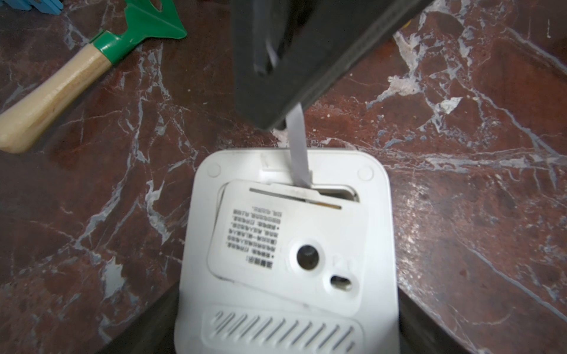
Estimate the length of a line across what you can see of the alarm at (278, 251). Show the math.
Physical size: about 8.3 cm
Endpoints: (184, 251), (394, 251)
Size in pixels = 394 - 184 = 210 px
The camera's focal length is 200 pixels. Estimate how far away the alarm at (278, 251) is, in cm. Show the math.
Depth = focal length * physical size / size in pixels = 200 * 8.3 / 210 = 7.9 cm
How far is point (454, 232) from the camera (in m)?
0.12
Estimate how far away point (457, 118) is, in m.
0.14
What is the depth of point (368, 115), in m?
0.14
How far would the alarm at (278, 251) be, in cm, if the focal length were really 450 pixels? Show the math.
Depth = focal length * physical size / size in pixels = 450 * 8.3 / 210 = 17.8 cm
